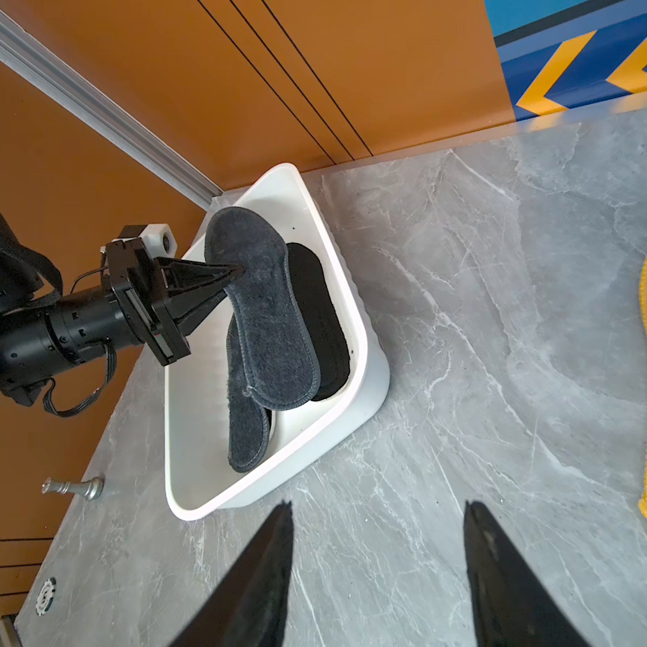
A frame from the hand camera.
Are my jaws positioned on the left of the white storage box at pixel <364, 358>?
no

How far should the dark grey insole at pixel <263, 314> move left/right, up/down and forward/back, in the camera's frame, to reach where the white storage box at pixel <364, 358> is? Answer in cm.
right 9.8 cm, down 3.2 cm and back 6.2 cm

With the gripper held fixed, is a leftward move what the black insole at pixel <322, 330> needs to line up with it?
no

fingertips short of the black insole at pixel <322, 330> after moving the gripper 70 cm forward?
no

